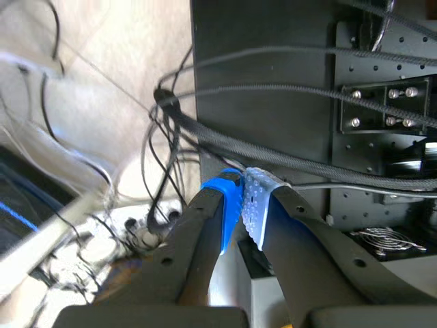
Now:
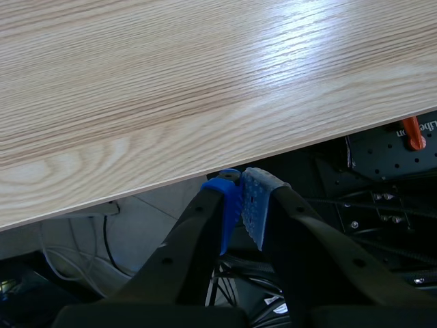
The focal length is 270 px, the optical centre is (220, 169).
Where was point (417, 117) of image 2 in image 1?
out of view
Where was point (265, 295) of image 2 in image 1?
hidden
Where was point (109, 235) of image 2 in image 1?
[48, 100]
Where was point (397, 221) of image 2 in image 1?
[408, 124]
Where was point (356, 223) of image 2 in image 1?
[357, 121]
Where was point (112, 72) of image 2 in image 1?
out of view
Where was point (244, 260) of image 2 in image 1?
[218, 135]
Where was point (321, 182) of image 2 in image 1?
[333, 63]
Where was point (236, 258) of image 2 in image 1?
[209, 131]
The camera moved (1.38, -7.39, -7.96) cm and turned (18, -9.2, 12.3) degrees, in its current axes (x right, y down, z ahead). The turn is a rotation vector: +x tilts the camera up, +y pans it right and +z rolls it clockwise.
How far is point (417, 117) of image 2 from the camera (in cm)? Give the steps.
Same point in image 1: out of view, so can't triangulate
Estimated depth ≈ 38.9 cm
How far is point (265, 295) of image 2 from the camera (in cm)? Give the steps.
Same point in image 1: hidden, so can't triangulate
Estimated depth ≈ 37.1 cm
